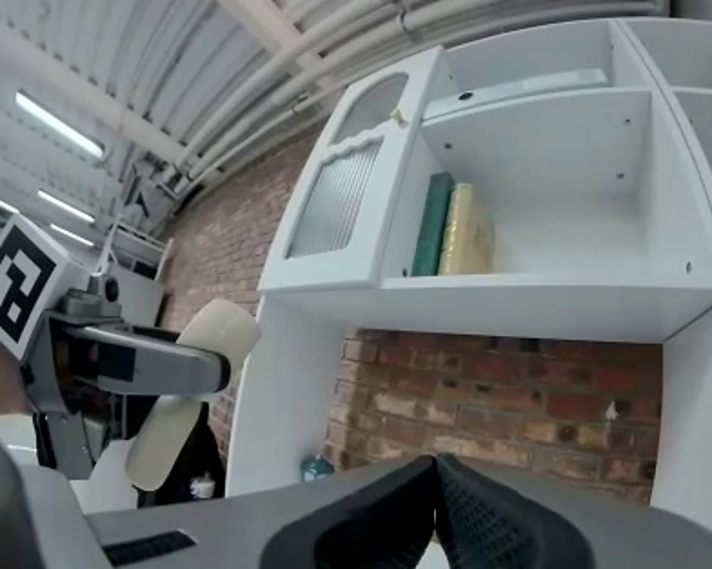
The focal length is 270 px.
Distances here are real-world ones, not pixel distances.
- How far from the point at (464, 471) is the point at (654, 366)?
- 56.3 centimetres
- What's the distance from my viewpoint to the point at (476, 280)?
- 28.8 centimetres
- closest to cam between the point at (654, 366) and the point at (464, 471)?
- The point at (464, 471)
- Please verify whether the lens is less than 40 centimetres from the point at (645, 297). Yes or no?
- Yes
